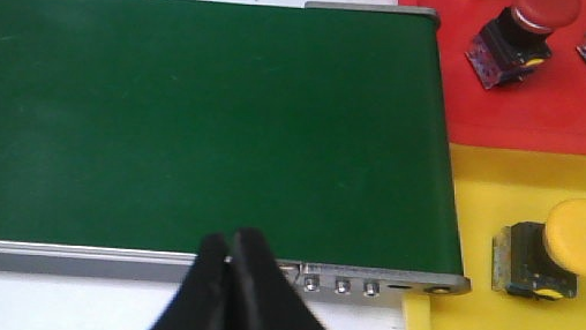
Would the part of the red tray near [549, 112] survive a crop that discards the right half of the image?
no
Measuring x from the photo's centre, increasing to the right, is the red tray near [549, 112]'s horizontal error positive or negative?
positive
